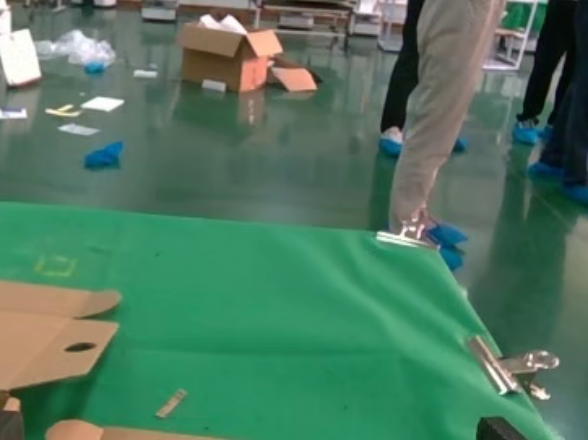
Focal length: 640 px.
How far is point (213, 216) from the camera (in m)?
2.617
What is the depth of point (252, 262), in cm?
71.6
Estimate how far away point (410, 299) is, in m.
0.664
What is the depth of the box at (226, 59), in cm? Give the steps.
True span: about 60.8 cm
Endpoints: (183, 56), (268, 62)
Span in pixels = sqrt((268 - 183)^2 + (62 - 56)^2) = 85 px
Distance = focal length * true span / span in pixels = 640 * 60.8 / 85 = 457.8 cm
